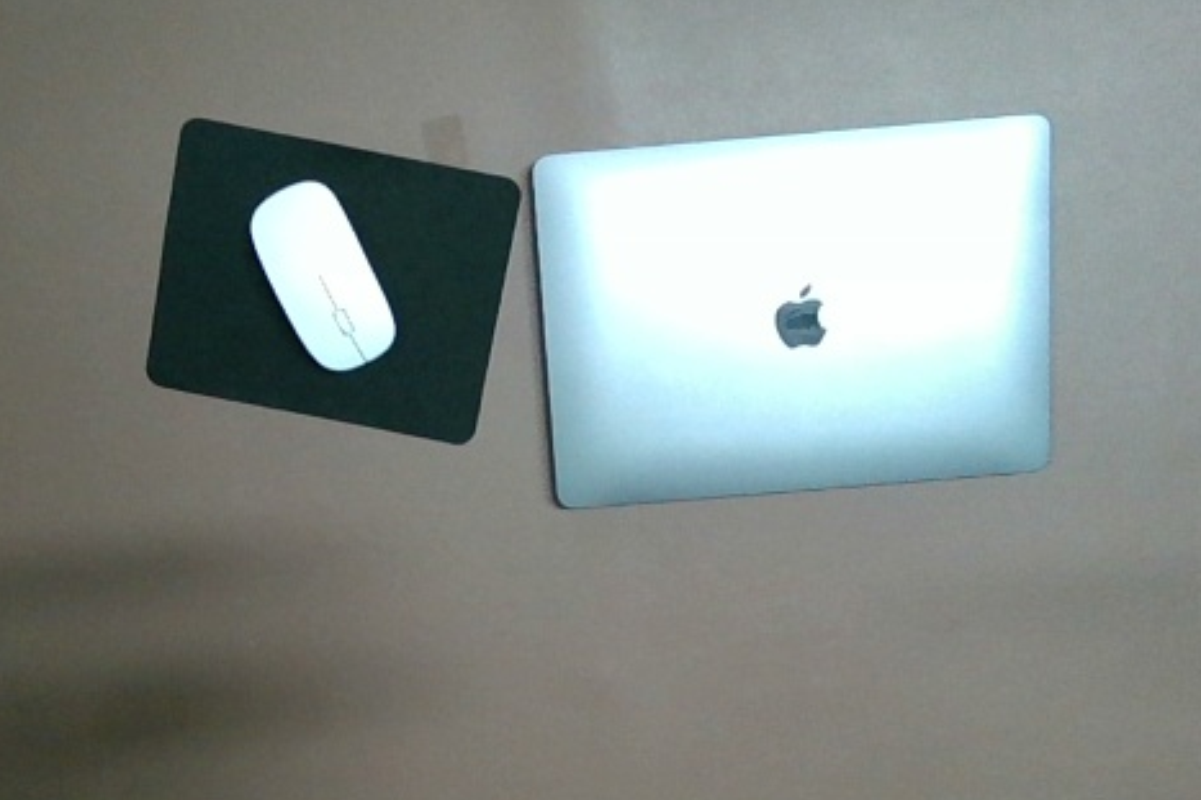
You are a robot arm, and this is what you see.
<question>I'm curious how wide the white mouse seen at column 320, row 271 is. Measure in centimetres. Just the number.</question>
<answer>5.7</answer>
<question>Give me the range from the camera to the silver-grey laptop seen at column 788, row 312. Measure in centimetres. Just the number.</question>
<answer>59.4</answer>
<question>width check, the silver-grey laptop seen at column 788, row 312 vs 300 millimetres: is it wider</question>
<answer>no</answer>
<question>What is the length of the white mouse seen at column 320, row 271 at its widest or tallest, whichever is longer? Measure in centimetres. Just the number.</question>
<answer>11.0</answer>
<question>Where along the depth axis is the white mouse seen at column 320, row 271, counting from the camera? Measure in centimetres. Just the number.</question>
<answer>58.1</answer>
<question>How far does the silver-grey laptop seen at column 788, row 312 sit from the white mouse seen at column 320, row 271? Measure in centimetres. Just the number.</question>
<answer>27.8</answer>
